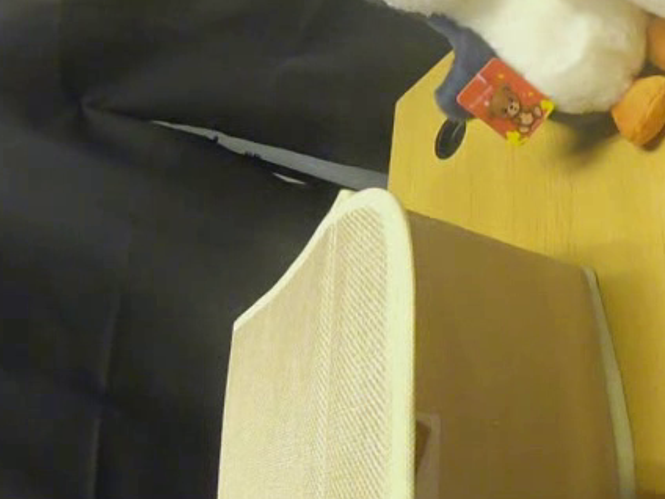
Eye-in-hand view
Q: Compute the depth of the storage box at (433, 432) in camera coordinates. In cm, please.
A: 17.0
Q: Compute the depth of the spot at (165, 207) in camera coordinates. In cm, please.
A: 87.6
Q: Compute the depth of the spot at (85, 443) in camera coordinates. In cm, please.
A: 71.1
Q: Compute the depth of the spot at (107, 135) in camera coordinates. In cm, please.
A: 86.9
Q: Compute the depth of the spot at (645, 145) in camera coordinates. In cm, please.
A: 27.0
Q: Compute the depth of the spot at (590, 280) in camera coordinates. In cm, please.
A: 27.8
